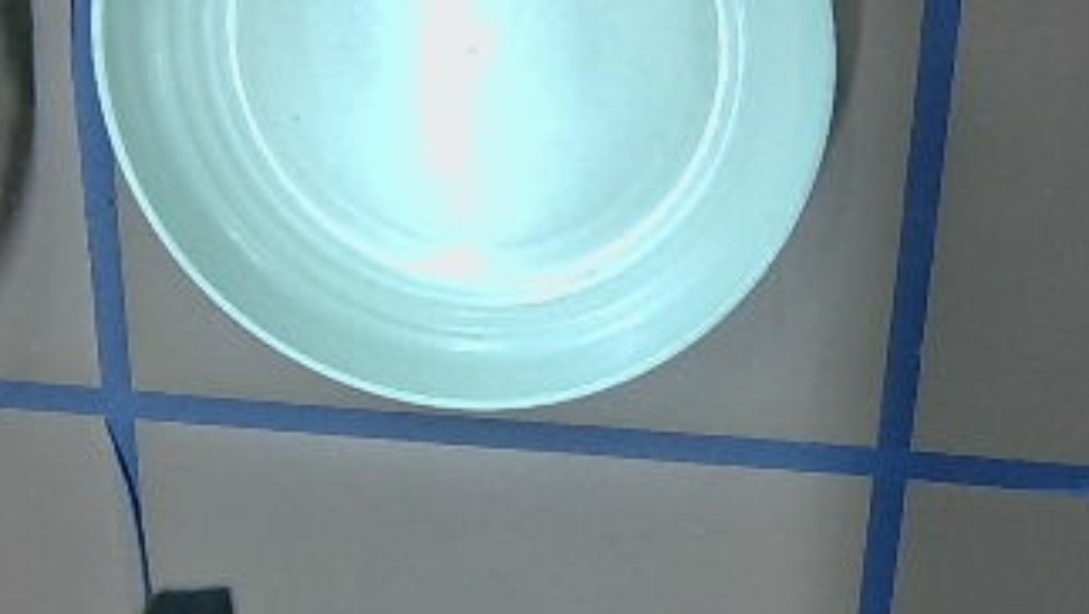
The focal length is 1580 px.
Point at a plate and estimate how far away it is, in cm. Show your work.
Position in the image: (460, 8)
Edge pixels: (92, 40), (831, 40)
Apparent size = 831 − 92 = 739 px
True size ≈ 19.7 cm
Depth = focal length × true size ÷ apparent size = 1580 × 19.7 ÷ 739 = 42.1 cm
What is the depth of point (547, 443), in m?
0.48
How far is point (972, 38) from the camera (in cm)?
42.1
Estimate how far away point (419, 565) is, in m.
0.50
